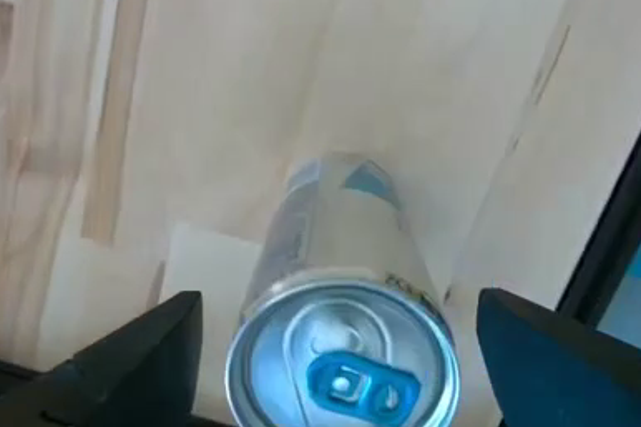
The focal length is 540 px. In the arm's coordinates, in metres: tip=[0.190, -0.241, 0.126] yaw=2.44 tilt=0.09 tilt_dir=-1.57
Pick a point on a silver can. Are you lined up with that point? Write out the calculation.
Silver can: pixel (342, 336)
Spot straight below the gripper: (345, 310)
Error right in the picture ~ 0.000 m
Error up in the picture ~ -0.006 m
Picture right, in the arm's axes = (cos(yaw), sin(yaw)) = (cos(2.44), sin(2.44)) = (-0.764, 0.645)
Picture up, in the arm's axes = (-sin(yaw), cos(yaw)) = (-0.645, -0.764)
Move = error right * picture right + error up * picture up = 0.000 * (-0.764, 0.645) + (-0.006) * (-0.645, -0.764) = (0.004, 0.005) m
Goal = tip + move = (0.190, -0.241) + (0.004, 0.005) = (0.194, -0.236) m
Length of the move = sqrt(0.004**2 + 0.005**2) = 0.006 m
Lined up (within 0.02 m)? 0.006 < 0.02, so yes
